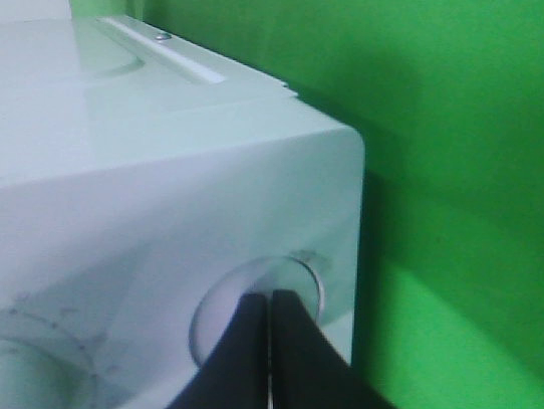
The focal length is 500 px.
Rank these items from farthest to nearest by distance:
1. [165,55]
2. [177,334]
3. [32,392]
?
1. [165,55]
2. [177,334]
3. [32,392]

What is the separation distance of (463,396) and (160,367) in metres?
0.073

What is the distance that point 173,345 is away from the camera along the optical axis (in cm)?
11.4

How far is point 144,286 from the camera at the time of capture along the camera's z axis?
0.344 ft

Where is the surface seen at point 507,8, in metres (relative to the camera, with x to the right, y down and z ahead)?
(0.043, -0.036, 0.094)

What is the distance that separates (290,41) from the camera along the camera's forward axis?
16.3 centimetres

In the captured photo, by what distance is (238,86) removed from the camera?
153 mm

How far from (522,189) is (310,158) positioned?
0.141 feet

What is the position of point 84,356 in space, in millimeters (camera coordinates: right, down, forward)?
(-39, 31, 104)

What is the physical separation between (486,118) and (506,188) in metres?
0.015

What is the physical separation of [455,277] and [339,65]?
0.065 m

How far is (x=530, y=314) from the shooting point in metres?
0.103

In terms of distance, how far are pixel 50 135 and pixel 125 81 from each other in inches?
2.03

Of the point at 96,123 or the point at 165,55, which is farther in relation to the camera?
the point at 165,55

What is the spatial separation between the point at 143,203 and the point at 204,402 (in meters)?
0.041

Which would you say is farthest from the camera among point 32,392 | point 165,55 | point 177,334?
point 165,55

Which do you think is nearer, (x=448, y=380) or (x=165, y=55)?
(x=448, y=380)

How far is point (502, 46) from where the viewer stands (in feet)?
0.318

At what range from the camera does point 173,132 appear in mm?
112

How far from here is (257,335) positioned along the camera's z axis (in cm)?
9.7

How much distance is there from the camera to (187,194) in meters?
0.102

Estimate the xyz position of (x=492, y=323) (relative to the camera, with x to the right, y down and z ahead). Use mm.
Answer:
(48, 26, 112)

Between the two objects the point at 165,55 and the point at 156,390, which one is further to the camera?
the point at 165,55
